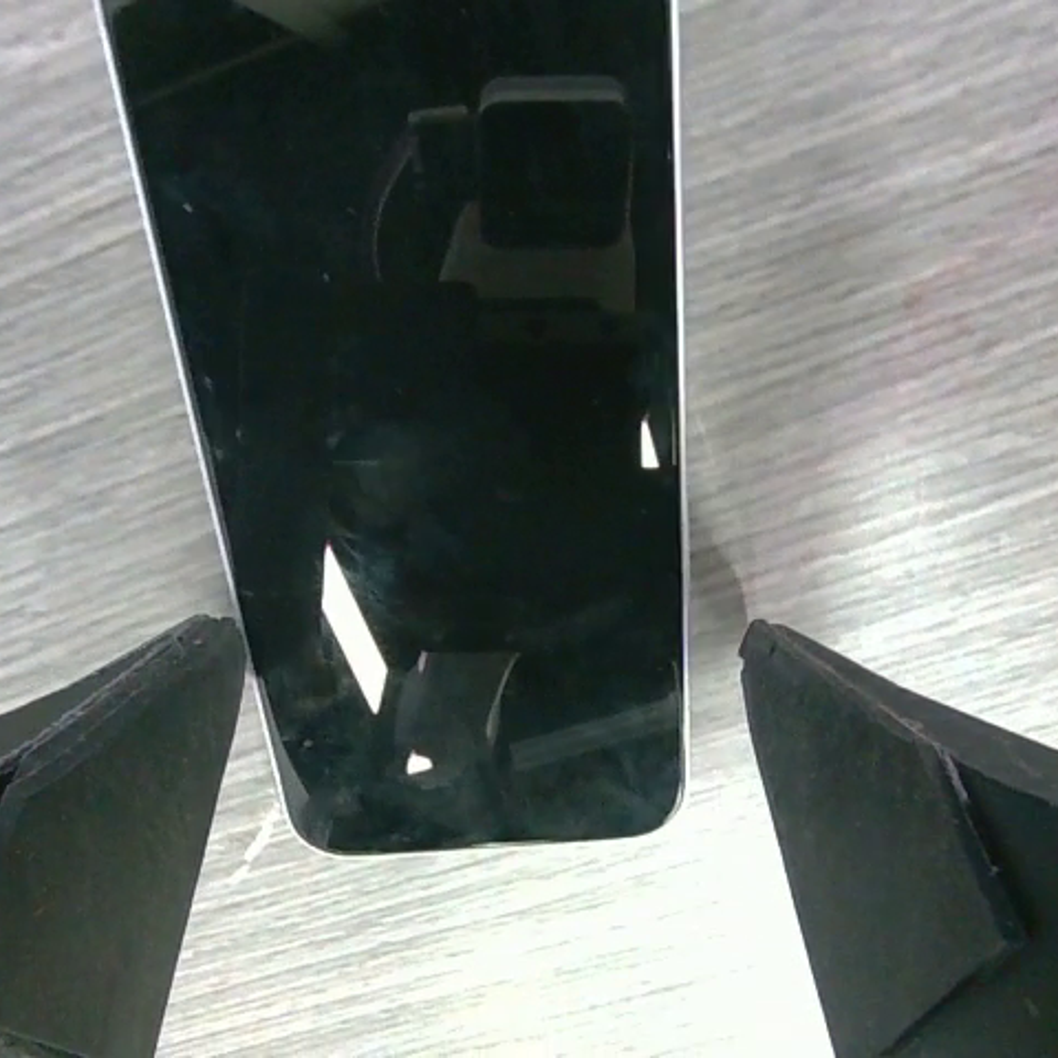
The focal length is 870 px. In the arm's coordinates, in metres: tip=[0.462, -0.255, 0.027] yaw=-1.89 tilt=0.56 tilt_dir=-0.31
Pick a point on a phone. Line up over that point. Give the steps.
Phone: at (408, 199)
Spot straight below the gripper: (492, 636)
Offset right in the picture ≈ -0.012 m
Offset up in the picture ≈ 0.071 m
Picture right, in the arm's axes = (cos(yaw), sin(yaw)) = (cos(-1.89), sin(-1.89)) = (-0.314, -0.949)
Picture up, in the arm's axes = (-sin(yaw), cos(yaw)) = (0.949, -0.314)
Move = offset right × picture right + offset up × picture up = -0.012 × (-0.314, -0.949) + 0.071 × (0.949, -0.314) = (0.071, -0.011) m
New position = tip + move = (0.462, -0.255) + (0.071, -0.011) = (0.533, -0.266) m
Distance to move = √(0.071² + (-0.011)²) = 0.072 m
Lined up before the move (within 0.02 m)? 0.072 ≥ 0.02, so no
